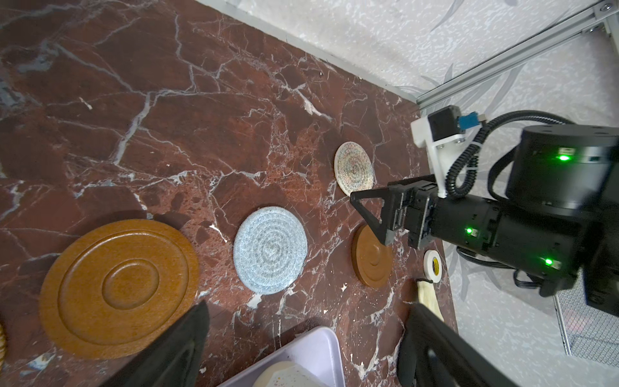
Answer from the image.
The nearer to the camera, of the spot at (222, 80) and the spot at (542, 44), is the spot at (222, 80).
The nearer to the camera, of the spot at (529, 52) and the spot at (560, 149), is the spot at (560, 149).
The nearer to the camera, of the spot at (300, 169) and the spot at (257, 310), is the spot at (257, 310).
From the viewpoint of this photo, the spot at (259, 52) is 332 mm away.
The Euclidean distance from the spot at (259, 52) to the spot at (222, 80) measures 85 mm.
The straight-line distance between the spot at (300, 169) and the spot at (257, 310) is 194 mm.
